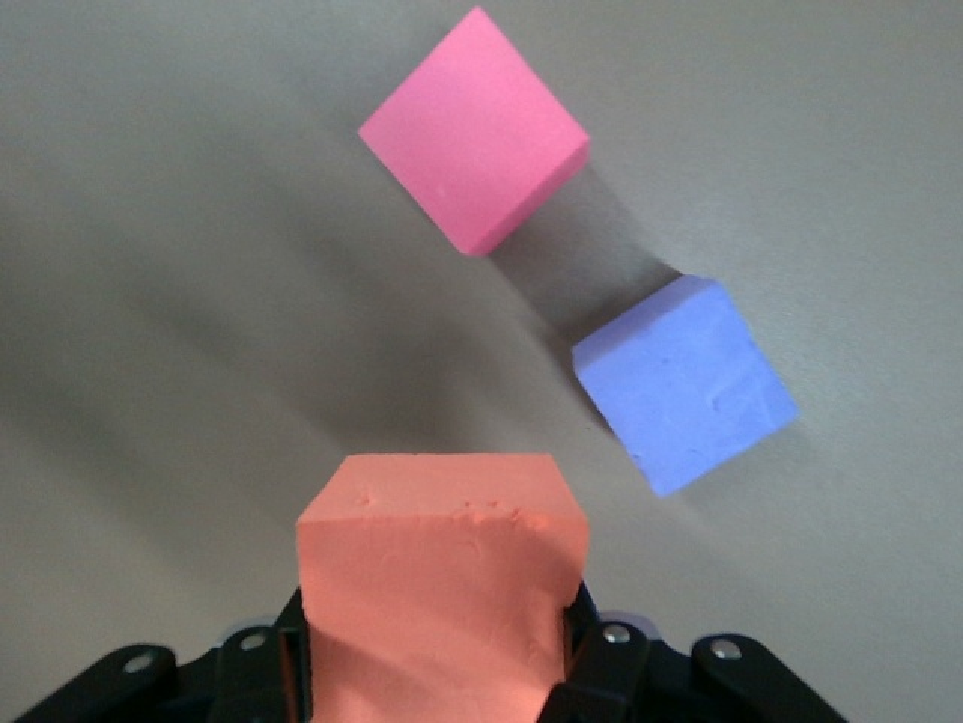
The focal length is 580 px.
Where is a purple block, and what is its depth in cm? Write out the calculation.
Position in the image: (686, 392)
Edge pixels: (610, 427), (751, 339)
Apparent span = sqrt((751 - 610)^2 + (427 - 339)^2) = 166 px
Actual span ≈ 5.8 cm
Distance from the camera = focal length * actual span / apparent span = 580 * 5.8 / 166 = 20.3 cm
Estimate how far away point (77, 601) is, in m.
0.340
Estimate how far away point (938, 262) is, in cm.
24.1
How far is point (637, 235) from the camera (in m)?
0.256
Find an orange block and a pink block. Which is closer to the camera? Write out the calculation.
Orange block: at (443, 561), depth ≈ 12.1 cm
Pink block: at (473, 134), depth ≈ 20.2 cm
Compare the depths: 12.1 < 20.2
Answer: orange block
